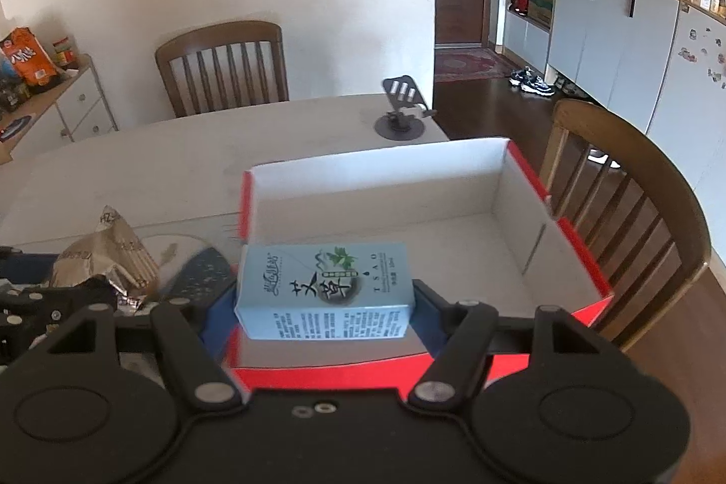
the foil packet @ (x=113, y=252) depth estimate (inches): 6.8
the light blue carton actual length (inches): 2.4
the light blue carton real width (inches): 1.4
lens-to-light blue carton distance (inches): 5.0
